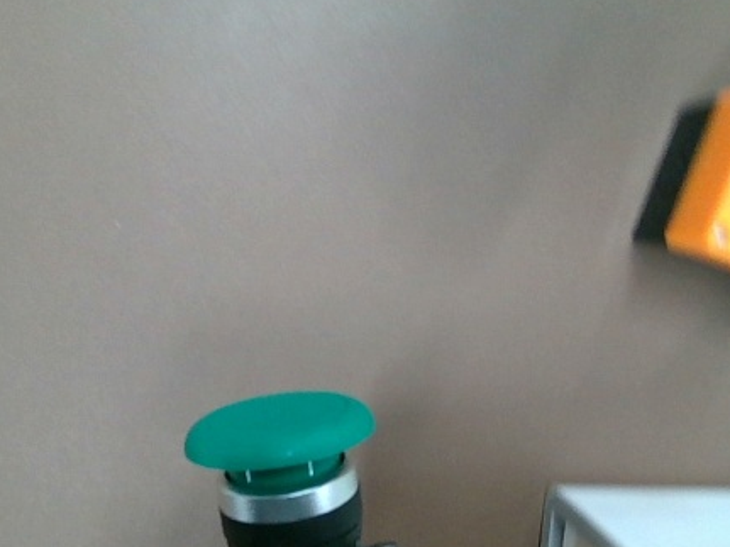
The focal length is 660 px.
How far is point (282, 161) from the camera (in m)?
0.31
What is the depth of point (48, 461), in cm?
32.5
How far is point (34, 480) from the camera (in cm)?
32.6
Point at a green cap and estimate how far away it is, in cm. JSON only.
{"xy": [278, 444], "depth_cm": 12.2}
